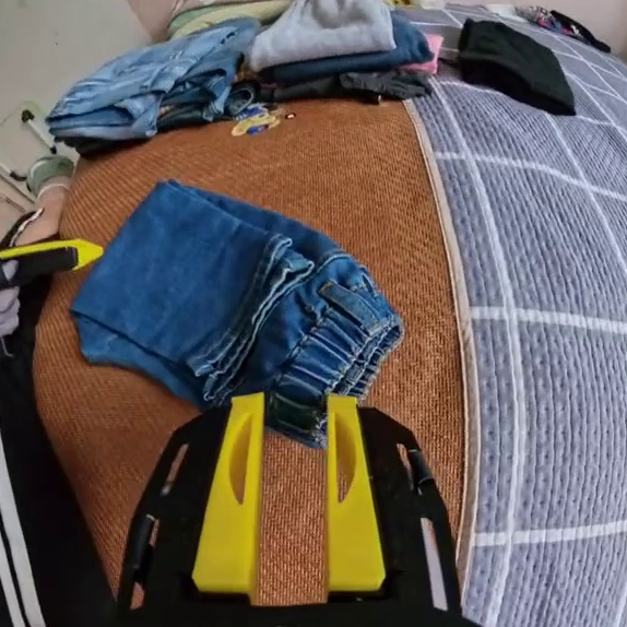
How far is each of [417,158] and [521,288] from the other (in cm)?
21.6

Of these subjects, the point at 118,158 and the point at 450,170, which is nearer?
the point at 450,170

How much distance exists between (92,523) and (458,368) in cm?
50.1

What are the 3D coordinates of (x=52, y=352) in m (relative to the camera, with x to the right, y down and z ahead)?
(-0.428, 0.033, 0.398)

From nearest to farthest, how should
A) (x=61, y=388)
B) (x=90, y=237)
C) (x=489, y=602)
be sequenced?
(x=489, y=602) < (x=61, y=388) < (x=90, y=237)

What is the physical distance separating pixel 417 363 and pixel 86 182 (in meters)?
0.74

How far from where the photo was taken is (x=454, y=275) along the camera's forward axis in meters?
0.32

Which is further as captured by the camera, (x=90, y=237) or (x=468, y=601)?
(x=90, y=237)

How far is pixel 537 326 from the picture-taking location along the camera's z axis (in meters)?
0.28

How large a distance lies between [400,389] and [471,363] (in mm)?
77

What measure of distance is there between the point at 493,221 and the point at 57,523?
2.182 feet

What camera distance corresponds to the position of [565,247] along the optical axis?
0.31 m

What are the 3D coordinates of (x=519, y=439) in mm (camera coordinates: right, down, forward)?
(205, 110, 243)

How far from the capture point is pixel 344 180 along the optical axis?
15.65 inches

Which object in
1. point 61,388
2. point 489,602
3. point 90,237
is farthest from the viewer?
point 90,237

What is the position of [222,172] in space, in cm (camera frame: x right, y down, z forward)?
(-13.5, -22.3, 45.0)

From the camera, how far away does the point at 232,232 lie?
0.35 m

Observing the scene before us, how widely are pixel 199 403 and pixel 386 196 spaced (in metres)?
0.33

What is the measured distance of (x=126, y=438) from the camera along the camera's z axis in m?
0.32

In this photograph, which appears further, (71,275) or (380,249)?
(71,275)

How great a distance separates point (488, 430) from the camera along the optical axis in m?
0.25

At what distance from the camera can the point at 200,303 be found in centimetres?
33.4

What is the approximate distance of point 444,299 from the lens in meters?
0.31
